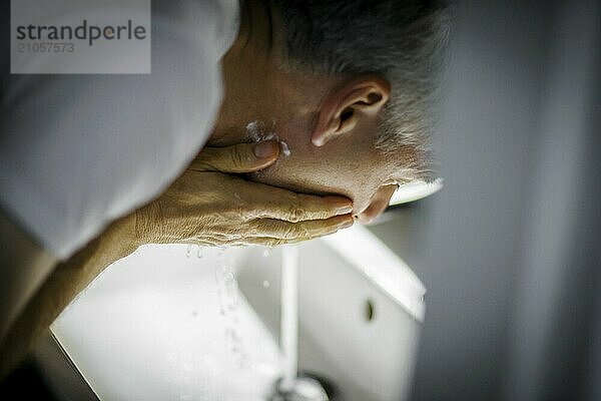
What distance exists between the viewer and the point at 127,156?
1.76ft

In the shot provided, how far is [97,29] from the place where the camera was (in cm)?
55

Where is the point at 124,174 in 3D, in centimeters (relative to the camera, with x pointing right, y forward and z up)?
(-12, 54, 2)

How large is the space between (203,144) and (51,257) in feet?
0.59

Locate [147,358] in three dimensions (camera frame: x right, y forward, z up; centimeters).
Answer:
(-18, 93, -18)

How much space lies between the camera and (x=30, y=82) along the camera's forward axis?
0.53 metres

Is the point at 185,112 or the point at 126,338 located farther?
the point at 126,338

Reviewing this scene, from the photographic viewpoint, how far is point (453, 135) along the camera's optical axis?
539mm

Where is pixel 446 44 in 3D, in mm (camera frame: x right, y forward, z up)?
(107, 586, 115)

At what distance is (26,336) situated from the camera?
0.57 m

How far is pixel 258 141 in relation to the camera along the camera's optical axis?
0.69 meters

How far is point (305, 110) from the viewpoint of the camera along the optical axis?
655 mm

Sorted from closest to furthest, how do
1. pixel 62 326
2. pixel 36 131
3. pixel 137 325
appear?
pixel 36 131 → pixel 62 326 → pixel 137 325

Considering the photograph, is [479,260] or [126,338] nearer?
[479,260]

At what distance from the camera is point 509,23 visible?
50 centimetres

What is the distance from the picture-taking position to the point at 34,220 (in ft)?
1.69

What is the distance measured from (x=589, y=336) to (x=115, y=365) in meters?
0.53

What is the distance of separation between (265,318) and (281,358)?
0.06 meters

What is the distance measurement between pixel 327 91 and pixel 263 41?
6cm

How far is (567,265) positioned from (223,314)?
0.57 metres

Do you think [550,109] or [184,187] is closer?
[550,109]

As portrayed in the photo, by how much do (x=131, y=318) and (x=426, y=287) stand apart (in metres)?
0.47

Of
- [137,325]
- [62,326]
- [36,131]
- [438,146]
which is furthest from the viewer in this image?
[137,325]
